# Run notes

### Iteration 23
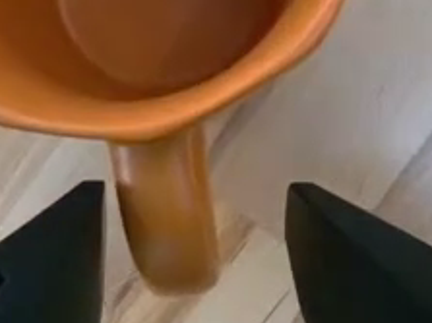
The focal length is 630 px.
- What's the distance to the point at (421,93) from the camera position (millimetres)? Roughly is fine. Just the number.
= 204
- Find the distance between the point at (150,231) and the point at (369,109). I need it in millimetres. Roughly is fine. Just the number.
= 107
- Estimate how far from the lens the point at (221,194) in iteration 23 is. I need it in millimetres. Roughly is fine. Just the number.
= 205

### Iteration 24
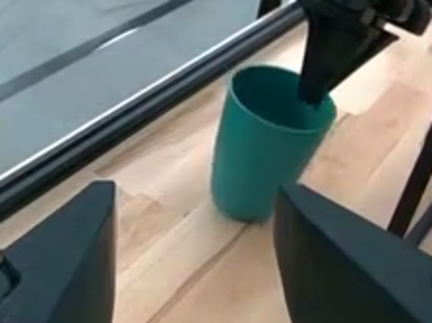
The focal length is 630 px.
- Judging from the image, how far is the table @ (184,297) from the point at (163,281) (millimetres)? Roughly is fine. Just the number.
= 19
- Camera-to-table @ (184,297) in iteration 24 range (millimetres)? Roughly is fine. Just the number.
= 430
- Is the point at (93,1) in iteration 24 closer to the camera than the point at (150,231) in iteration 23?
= no
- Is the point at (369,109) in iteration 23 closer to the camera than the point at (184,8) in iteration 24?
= yes
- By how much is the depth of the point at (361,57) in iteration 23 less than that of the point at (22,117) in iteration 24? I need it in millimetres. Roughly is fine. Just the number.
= 1691
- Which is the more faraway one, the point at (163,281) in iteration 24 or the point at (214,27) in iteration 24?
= point at (214,27) in iteration 24
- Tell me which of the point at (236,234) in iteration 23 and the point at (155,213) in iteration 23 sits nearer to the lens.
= point at (155,213) in iteration 23
